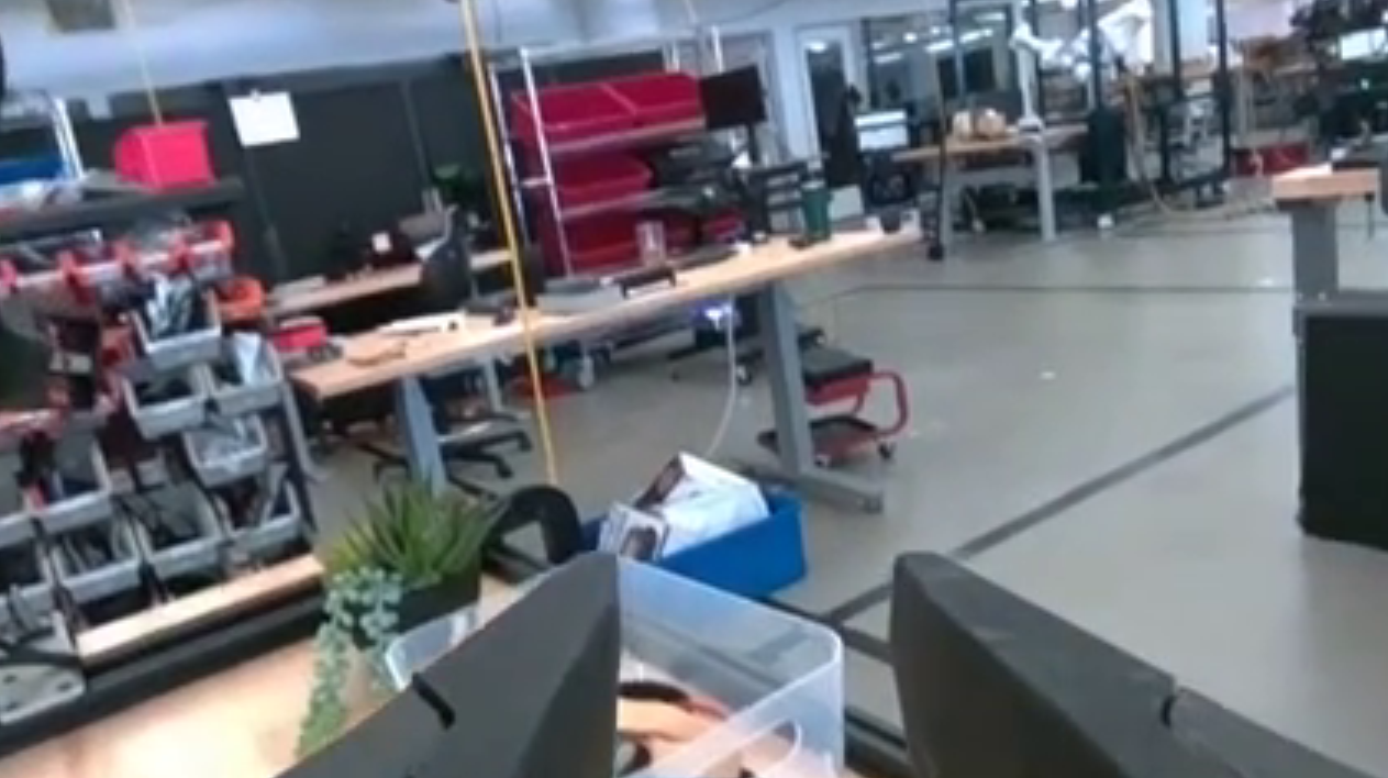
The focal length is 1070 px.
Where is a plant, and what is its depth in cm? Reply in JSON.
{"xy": [420, 535], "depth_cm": 64.4}
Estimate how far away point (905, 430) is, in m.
3.690
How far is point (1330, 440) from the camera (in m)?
2.289
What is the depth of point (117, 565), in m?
2.174
